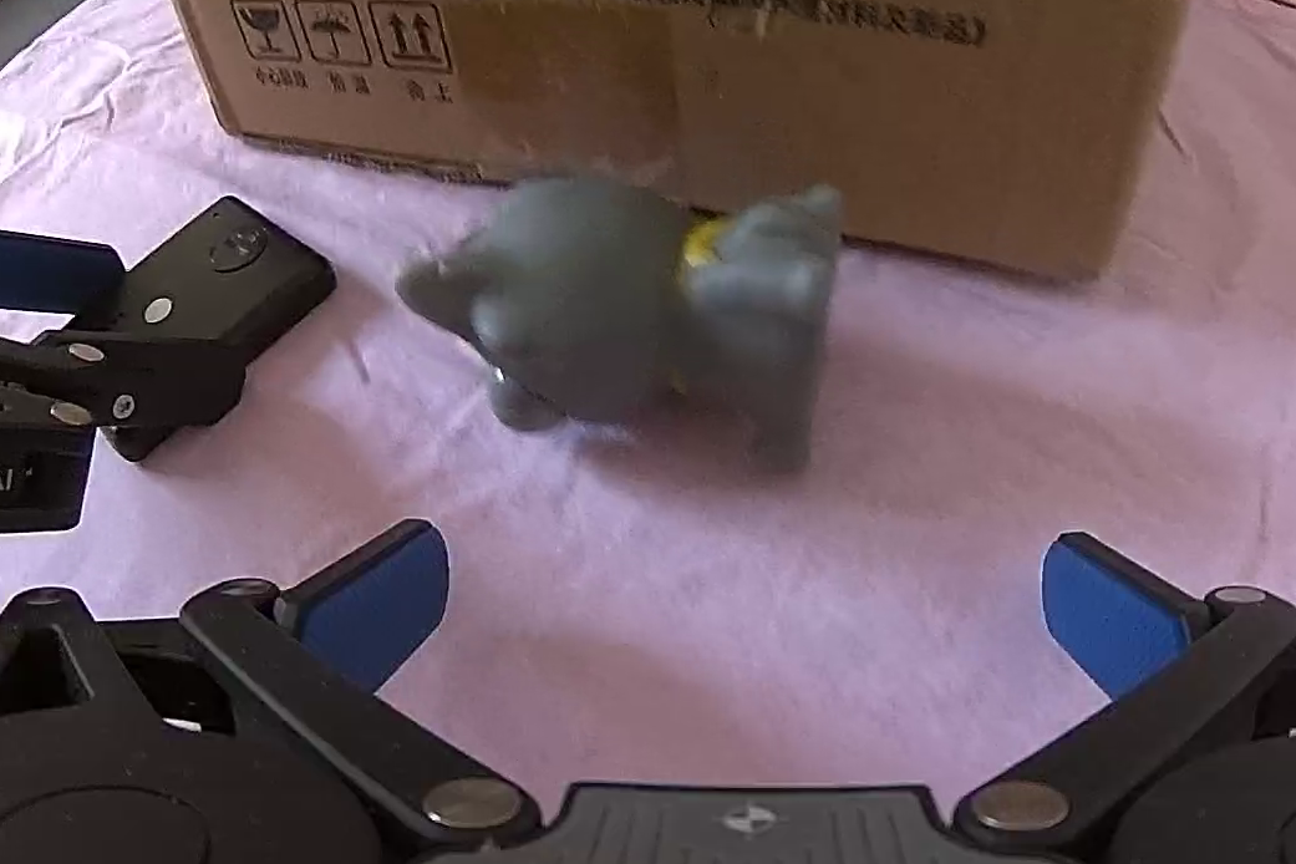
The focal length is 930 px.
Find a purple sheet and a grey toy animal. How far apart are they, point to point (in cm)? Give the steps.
Purple sheet: pixel (1294, 390), depth ≈ 18.3 cm
Grey toy animal: pixel (603, 300), depth ≈ 15.1 cm
Gap across the image ≈ 14.7 cm
Depth gap = 18.3 − 15.1 = 3.2 cm
Total distance = √(gap across the image² + depth gap²) = √(14.7² + 3.2²) = 15.0 cm
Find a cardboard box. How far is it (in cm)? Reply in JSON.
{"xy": [976, 86], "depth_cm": 16.8}
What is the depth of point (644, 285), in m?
0.153
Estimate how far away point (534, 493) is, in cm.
16.8
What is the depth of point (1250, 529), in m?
0.160
